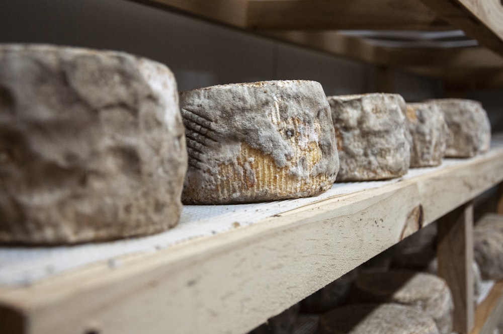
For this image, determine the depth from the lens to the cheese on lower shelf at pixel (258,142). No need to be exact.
Approx. 86 cm.

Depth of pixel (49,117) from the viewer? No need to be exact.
Approx. 65 cm.

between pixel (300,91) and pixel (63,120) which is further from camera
Pixel (300,91).

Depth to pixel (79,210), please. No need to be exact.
Approx. 67 cm.

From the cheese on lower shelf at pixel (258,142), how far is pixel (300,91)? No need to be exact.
Approx. 8 cm.

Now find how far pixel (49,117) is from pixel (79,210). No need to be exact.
Approx. 8 cm.

